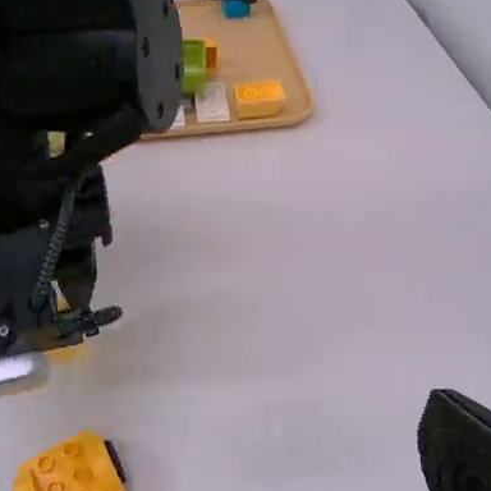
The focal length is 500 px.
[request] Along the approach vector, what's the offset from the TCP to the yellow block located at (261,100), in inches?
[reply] 17.2 inches
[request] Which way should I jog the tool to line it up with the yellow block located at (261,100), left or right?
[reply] Right
